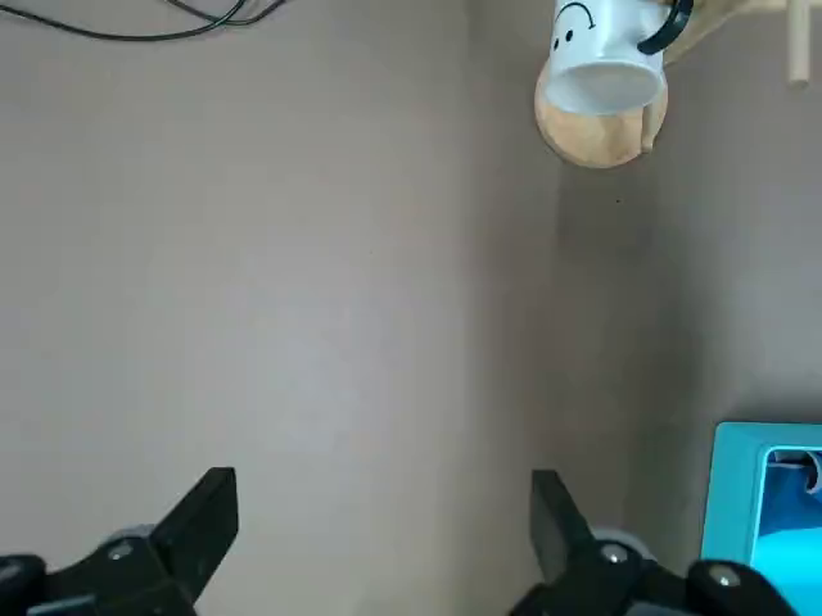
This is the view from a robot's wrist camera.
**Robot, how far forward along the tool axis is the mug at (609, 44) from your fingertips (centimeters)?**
About 24.4 centimeters.

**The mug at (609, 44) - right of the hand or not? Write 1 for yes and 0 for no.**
1

